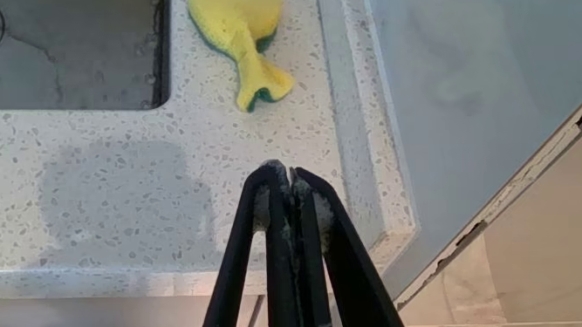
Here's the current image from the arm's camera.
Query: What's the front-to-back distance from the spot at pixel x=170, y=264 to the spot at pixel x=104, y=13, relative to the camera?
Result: Approximately 36.7cm
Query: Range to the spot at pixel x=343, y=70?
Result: Approximately 34.2cm
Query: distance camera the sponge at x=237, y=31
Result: Approximately 34.8cm
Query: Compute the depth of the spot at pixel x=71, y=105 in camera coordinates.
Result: Approximately 56.9cm
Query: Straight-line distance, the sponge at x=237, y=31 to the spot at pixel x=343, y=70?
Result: Approximately 6.8cm
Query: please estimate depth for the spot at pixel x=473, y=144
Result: Approximately 23.6cm
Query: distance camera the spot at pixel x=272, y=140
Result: Approximately 33.5cm
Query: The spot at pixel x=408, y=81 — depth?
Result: Approximately 29.5cm
